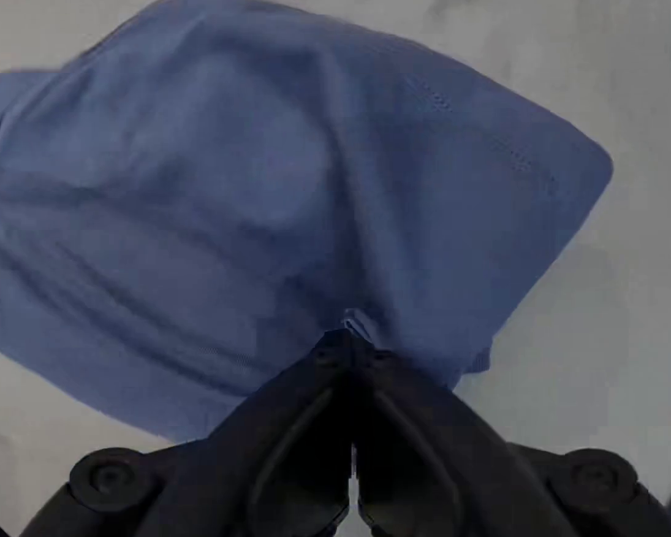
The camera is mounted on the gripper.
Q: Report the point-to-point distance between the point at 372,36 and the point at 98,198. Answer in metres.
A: Approx. 0.141 m
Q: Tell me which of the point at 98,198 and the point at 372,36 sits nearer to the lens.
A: The point at 372,36
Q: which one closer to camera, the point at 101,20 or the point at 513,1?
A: The point at 513,1
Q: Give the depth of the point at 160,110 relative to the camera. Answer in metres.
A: Approx. 0.125 m
